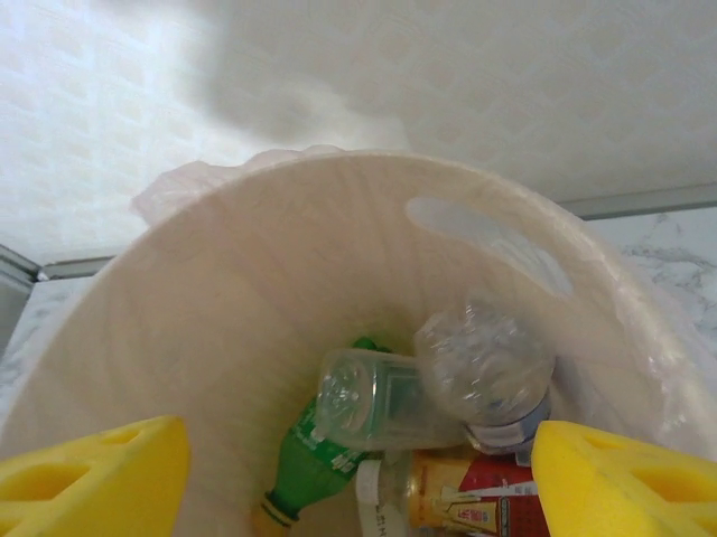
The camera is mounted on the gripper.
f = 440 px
1. I need to know which of the surface at column 158, row 269 and the surface at column 462, row 139 is farther from the camera.
The surface at column 462, row 139
2. Of the surface at column 605, row 206 and the surface at column 261, row 470, which has the smaller depth?
The surface at column 261, row 470
3. Has the surface at column 68, row 376 got more than 40cm of space between it and the camera?
Nope
4. Camera distance of the surface at column 583, row 148? Round it.
44cm
